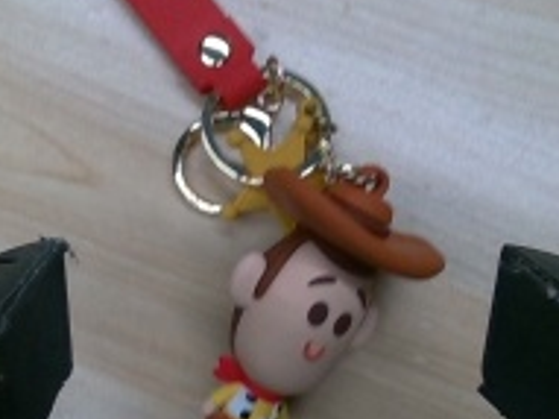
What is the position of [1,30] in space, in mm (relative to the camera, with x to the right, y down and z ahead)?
(-68, -44, 154)

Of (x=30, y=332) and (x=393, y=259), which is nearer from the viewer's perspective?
(x=30, y=332)

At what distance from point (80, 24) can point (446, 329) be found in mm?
114

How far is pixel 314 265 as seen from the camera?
124 mm

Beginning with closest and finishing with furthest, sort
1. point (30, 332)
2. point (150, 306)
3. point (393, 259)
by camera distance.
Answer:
point (30, 332)
point (393, 259)
point (150, 306)

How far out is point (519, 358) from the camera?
0.09 m

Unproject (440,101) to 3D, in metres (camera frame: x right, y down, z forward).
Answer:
(0.038, -0.026, 0.159)

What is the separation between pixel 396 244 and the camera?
126 mm

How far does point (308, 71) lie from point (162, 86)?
0.04 metres

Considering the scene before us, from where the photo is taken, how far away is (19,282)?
0.266 feet

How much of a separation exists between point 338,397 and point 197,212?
54mm

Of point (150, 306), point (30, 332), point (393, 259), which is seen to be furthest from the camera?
point (150, 306)

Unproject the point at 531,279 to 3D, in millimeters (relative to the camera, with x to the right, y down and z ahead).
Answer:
(35, 10, 91)

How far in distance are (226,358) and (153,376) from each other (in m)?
0.02

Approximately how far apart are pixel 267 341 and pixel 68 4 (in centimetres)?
9.6

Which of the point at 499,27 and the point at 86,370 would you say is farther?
the point at 499,27

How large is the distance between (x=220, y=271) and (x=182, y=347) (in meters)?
0.02

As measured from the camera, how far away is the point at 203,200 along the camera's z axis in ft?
0.49

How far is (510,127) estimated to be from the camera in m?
0.16

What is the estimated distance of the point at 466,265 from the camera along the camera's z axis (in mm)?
153

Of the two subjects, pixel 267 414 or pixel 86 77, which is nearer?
pixel 267 414

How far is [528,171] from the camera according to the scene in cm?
15.8

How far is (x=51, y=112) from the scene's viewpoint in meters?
0.15
